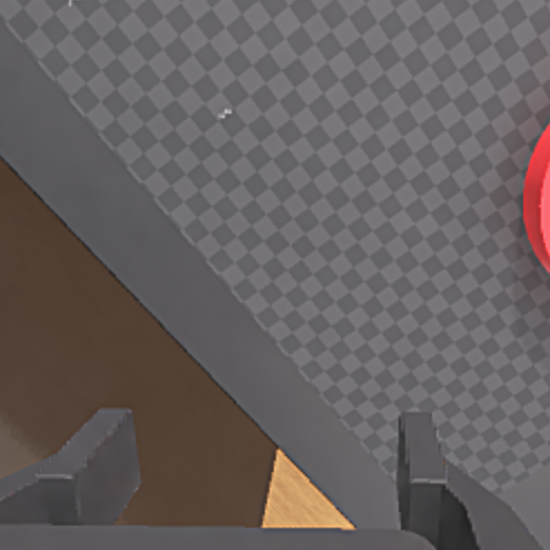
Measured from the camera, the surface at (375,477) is 290 mm away.
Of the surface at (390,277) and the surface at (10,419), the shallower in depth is the surface at (390,277).
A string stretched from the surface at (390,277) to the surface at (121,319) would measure 603 mm.
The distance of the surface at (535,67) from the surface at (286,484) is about 932 mm.
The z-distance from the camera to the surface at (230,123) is 251 mm.
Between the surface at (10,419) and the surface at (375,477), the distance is 391 mm.
